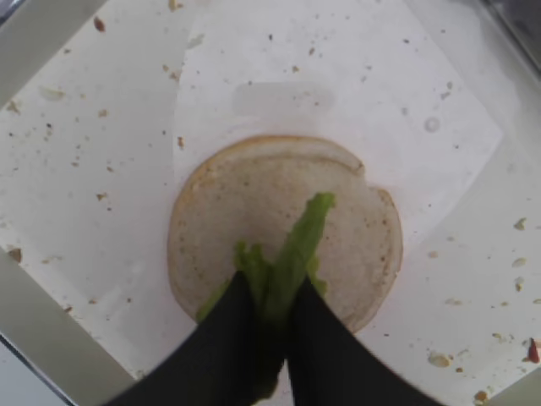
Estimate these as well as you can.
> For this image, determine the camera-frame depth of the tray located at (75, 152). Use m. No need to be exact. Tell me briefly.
Roughly 0.17 meters.
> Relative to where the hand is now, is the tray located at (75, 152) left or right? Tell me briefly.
Hmm, left.
